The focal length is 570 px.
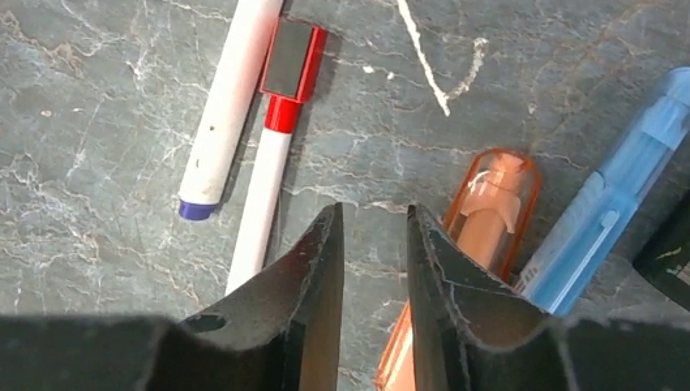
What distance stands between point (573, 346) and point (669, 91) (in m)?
0.134

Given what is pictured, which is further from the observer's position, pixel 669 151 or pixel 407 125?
pixel 407 125

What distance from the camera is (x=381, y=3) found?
0.546 ft

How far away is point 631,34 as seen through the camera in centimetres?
15.2

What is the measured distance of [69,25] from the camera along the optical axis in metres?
0.192

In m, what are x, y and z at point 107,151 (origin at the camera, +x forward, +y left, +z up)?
(0.197, 0.081, 0.015)

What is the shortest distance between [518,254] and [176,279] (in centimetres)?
11.5

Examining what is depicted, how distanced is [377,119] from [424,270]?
80 millimetres

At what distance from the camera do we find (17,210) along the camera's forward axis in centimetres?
21.0

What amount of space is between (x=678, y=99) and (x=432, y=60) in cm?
6.8

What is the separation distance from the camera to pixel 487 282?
0.096 m

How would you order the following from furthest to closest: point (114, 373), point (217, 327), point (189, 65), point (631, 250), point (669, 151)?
point (189, 65) → point (631, 250) → point (669, 151) → point (217, 327) → point (114, 373)

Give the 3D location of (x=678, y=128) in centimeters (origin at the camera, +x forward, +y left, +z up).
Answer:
(13.8, -8.6, 1.7)

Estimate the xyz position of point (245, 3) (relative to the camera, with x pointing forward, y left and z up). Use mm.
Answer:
(168, 30, 58)

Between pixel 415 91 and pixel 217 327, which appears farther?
pixel 415 91

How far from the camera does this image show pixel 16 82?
7.89 inches

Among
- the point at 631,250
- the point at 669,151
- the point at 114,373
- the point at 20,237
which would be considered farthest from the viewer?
the point at 20,237

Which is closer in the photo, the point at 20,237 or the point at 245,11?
the point at 245,11

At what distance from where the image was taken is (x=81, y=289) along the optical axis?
0.210 metres

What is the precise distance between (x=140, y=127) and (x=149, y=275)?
52 millimetres

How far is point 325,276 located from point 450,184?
83 mm

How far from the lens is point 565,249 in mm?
147

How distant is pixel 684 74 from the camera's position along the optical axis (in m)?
0.139
